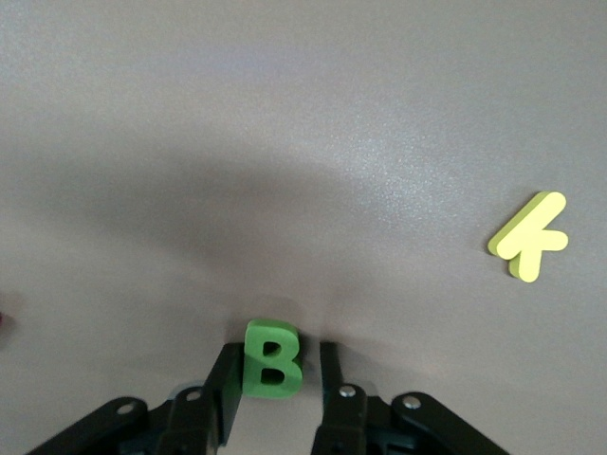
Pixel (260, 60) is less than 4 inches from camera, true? no
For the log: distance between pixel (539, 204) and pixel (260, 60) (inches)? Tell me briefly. Roughly 4.8 inches.
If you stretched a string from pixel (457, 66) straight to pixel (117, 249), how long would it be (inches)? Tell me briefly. Roughly 6.0 inches.
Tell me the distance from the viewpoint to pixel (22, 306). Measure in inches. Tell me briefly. The camera is 5.9 inches from pixel (22, 306).
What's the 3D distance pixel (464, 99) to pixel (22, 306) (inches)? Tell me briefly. I'd say 7.8 inches.
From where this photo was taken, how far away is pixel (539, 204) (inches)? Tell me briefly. 5.6 inches or so.
